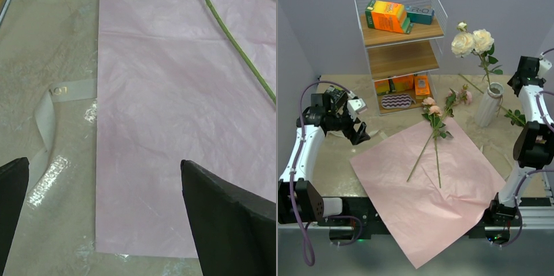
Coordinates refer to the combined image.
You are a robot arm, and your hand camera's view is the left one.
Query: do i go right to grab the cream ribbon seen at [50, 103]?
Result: No
